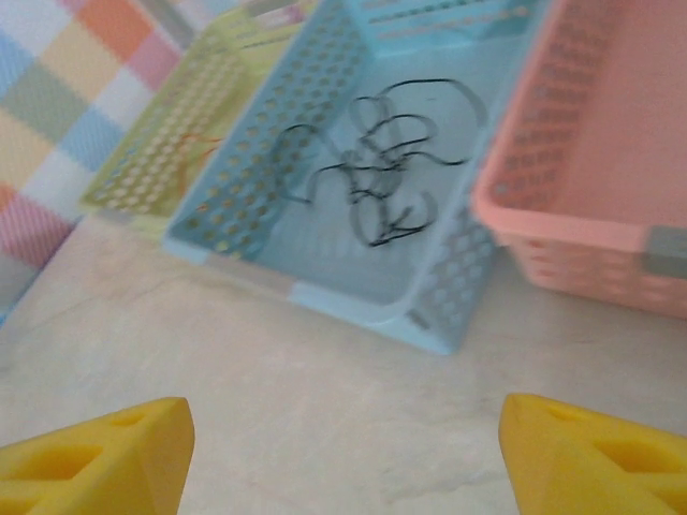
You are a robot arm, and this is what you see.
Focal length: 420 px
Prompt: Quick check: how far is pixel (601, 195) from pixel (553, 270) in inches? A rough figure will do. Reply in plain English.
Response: They're about 3 inches apart.

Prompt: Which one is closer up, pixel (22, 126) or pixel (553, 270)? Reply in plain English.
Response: It's pixel (553, 270).

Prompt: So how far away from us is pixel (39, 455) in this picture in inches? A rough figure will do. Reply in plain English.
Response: The depth is 3 inches.

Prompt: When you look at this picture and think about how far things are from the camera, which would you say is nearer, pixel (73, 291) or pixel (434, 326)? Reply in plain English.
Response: Pixel (434, 326), by the look of it.

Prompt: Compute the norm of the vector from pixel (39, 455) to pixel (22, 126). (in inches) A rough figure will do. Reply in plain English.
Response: Approximately 28 inches.

